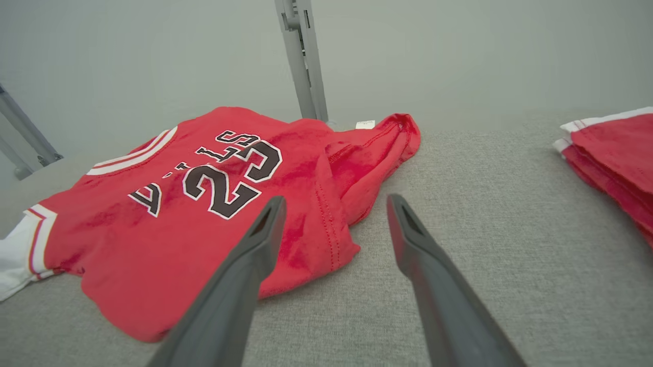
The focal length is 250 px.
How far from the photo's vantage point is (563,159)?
0.23 meters

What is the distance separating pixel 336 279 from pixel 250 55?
0.62 meters

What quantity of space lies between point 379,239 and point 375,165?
0.08 m

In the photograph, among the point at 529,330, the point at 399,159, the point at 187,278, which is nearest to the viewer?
the point at 529,330

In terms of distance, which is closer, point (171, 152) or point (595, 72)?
point (171, 152)

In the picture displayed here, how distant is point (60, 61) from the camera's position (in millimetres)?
683

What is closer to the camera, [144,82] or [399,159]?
[399,159]

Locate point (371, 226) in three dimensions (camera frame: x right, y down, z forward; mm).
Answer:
(36, 35, 200)

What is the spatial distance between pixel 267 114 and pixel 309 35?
0.24 m

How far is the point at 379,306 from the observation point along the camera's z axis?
153 millimetres

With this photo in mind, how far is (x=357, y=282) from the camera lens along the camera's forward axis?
166 millimetres

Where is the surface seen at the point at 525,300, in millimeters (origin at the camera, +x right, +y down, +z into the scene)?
(116, 69, 143)

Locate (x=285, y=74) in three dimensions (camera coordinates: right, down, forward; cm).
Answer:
(-10.4, -27.6, 64.1)

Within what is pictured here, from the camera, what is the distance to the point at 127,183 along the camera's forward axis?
30.1 cm

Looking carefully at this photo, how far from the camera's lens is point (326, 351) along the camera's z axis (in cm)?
14.0

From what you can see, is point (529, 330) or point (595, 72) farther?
point (595, 72)

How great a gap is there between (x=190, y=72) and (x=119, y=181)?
477 millimetres

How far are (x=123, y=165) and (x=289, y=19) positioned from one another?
46.0cm

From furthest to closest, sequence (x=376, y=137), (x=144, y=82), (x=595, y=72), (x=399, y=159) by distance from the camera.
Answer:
1. (x=144, y=82)
2. (x=595, y=72)
3. (x=376, y=137)
4. (x=399, y=159)

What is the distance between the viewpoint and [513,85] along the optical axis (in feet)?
1.86

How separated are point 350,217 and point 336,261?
0.04 meters

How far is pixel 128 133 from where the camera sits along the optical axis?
812 millimetres

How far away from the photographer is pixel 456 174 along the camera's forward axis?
237mm
